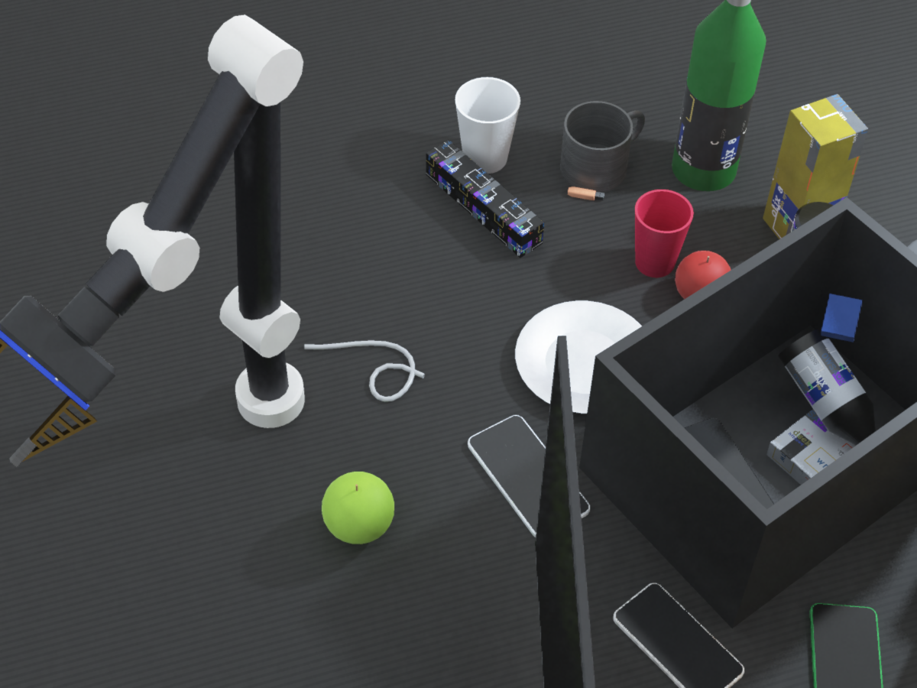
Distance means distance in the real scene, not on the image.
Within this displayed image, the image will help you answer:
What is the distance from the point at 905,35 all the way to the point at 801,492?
997mm

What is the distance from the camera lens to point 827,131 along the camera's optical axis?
192.0cm

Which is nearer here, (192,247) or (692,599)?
(192,247)

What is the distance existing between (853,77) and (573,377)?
68.3cm

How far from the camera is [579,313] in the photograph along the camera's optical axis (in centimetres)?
198.3

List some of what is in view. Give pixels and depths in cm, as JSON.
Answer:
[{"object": "box", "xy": [484, 198], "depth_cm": 205.5}, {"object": "block", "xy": [841, 317], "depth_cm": 181.6}]

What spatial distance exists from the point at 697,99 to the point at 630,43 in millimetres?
318

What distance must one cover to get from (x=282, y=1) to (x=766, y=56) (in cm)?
71.2

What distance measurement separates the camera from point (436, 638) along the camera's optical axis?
5.659ft

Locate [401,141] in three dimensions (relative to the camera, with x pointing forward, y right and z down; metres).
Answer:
(2.175, -0.078, -0.277)

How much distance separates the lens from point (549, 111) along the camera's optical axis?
7.263 feet

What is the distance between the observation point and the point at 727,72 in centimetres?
195.7

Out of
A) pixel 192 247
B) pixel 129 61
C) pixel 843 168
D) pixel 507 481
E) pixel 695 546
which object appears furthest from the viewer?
pixel 129 61

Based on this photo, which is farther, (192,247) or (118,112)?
(118,112)

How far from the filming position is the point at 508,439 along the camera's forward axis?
6.145 ft

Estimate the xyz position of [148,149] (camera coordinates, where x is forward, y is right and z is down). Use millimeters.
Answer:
(2158, -421, -264)

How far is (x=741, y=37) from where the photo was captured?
6.335 ft

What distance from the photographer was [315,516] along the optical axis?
1815mm
